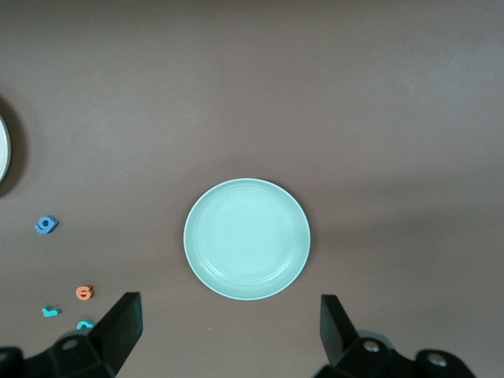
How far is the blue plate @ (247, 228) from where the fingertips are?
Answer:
Measured at the fingertips, my distance to the blue plate @ (247, 228) is 33.4 centimetres.
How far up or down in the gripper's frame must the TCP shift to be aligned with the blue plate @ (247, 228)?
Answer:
The up/down move of the end effector in its own frame that lines it up with the blue plate @ (247, 228) is 4.2 centimetres down.
